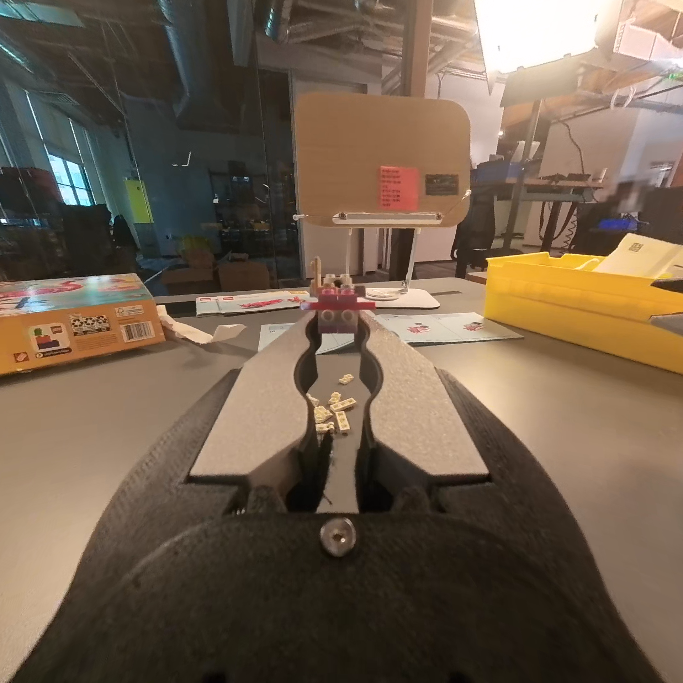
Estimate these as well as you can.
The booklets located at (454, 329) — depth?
around 18.1 in
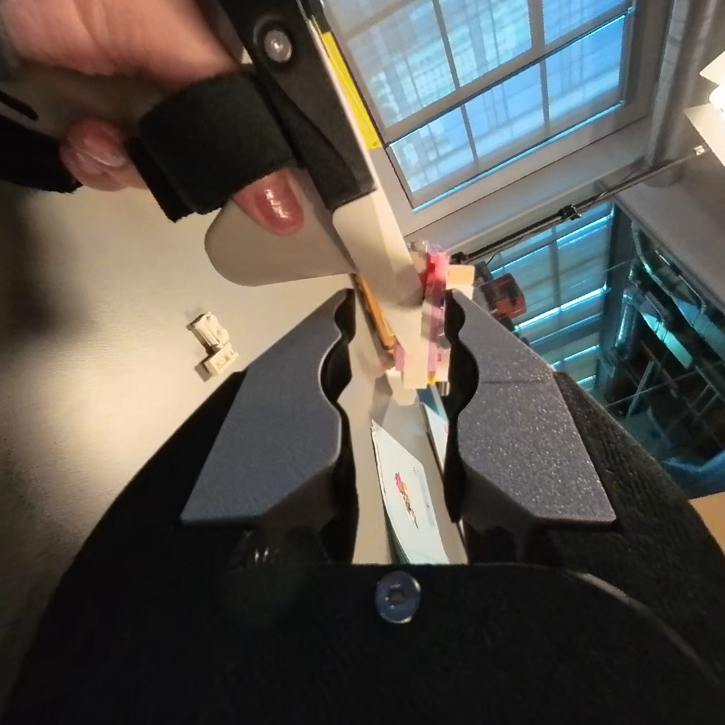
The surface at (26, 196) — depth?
around 5.4 in
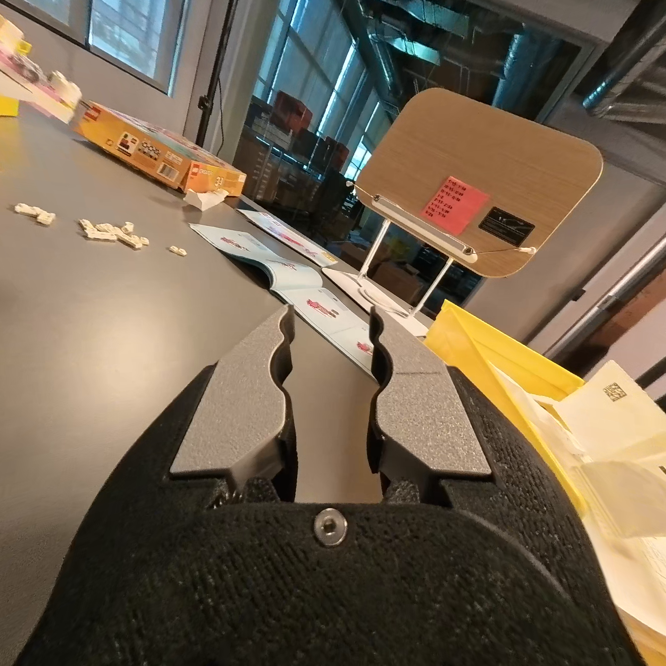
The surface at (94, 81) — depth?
around 91.3 in
